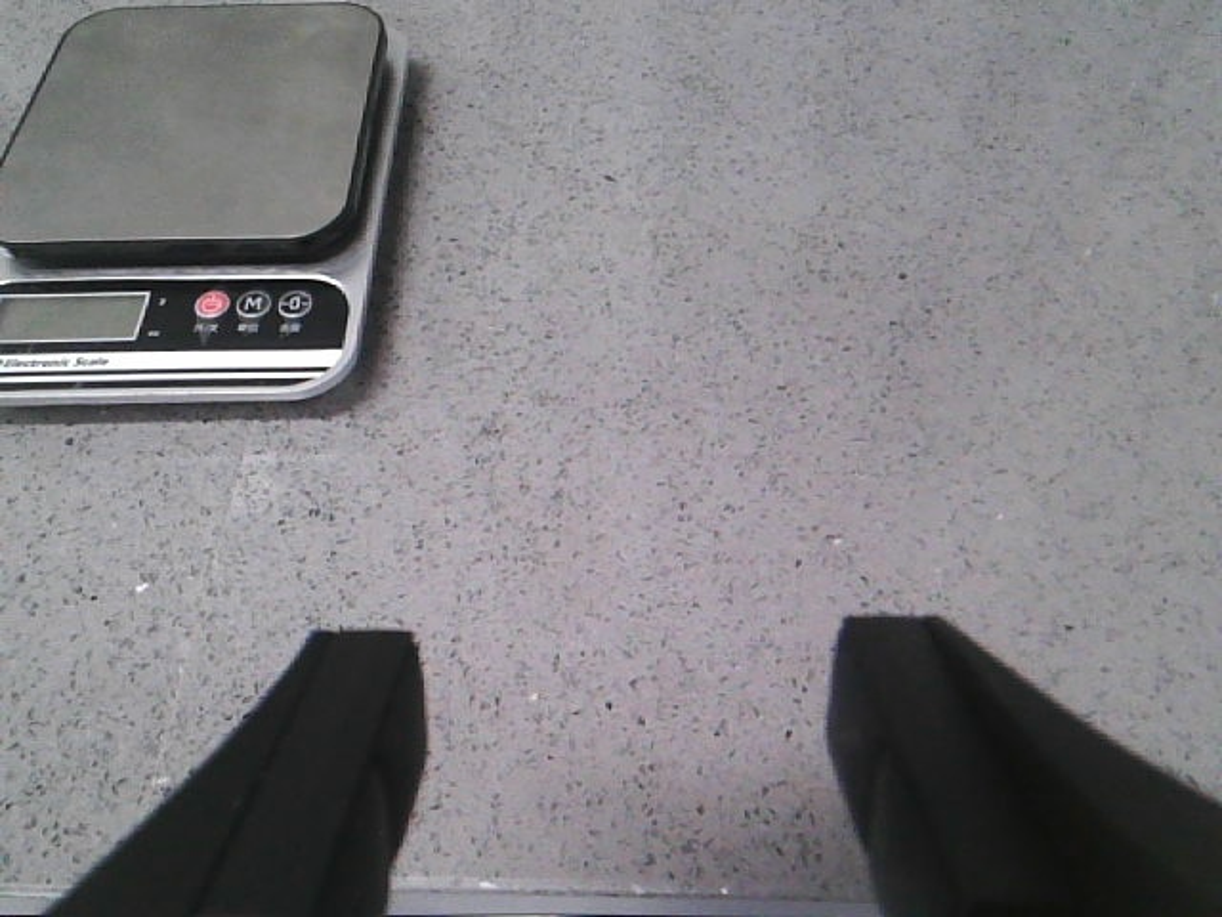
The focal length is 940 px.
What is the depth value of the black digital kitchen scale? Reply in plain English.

Depth: 35 cm.

